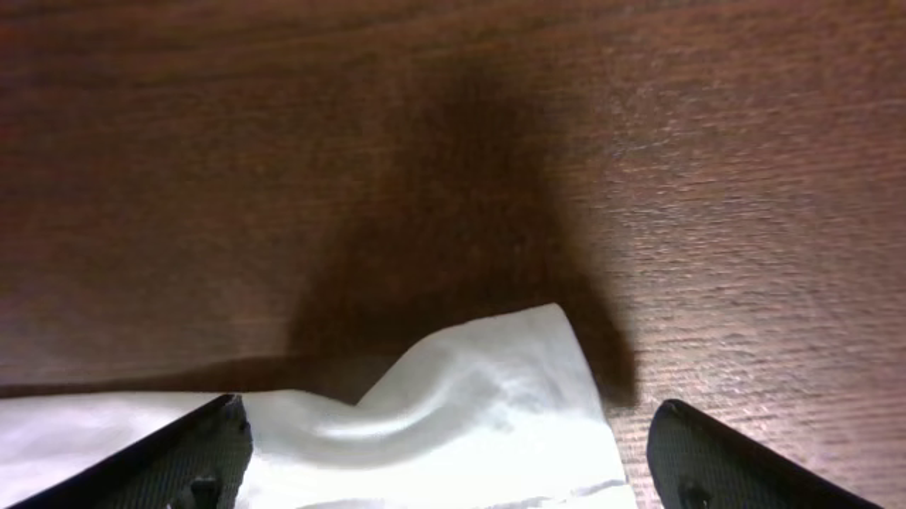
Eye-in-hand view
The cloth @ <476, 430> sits 0.4 in from the gripper's fingertips.
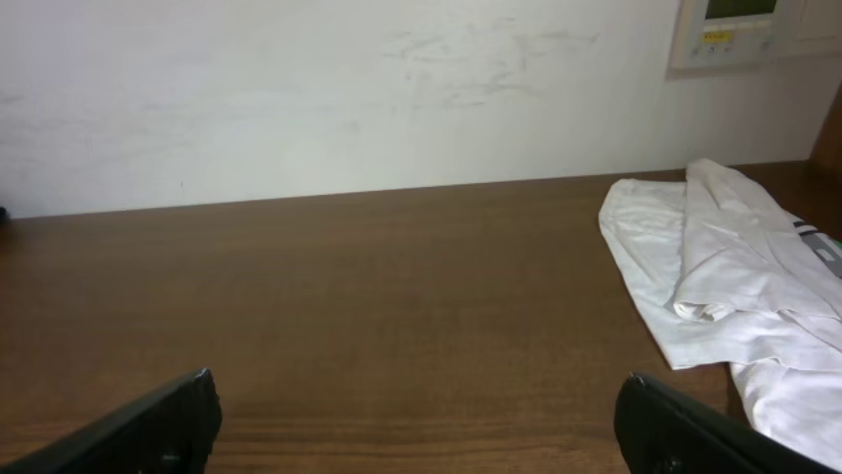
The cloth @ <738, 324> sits 13.5 in from the gripper's fingertips.
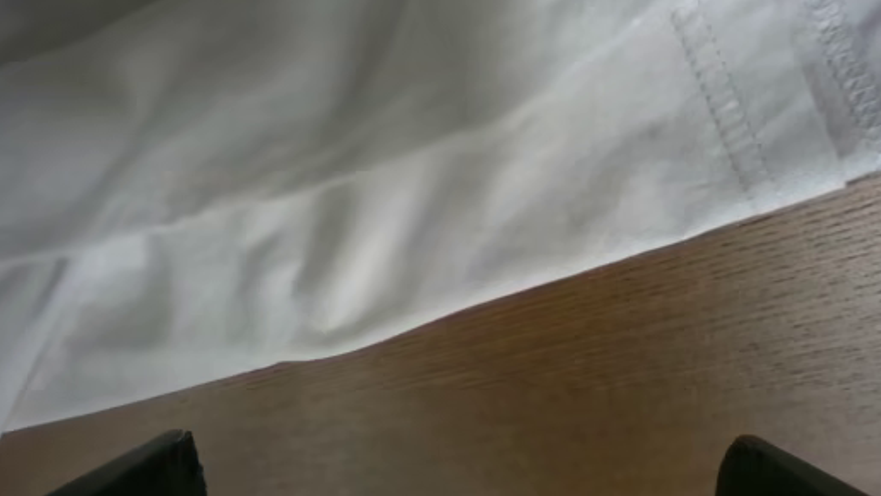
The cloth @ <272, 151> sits 4.5 in from the gripper's fingertips.
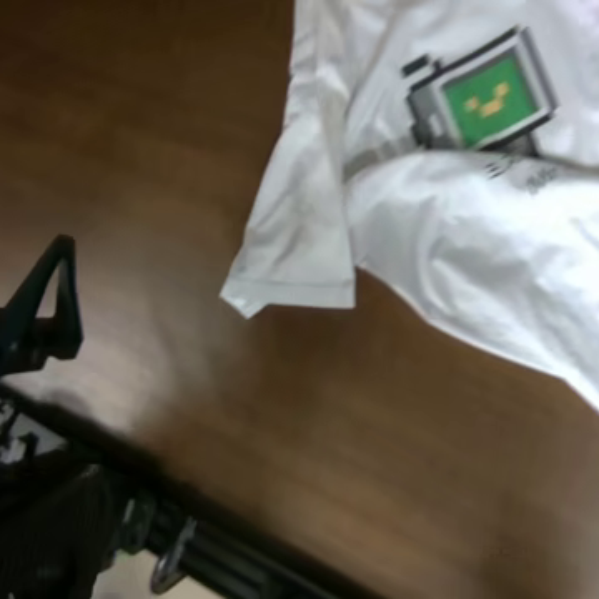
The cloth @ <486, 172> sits 15.0 in from the gripper's fingertips.
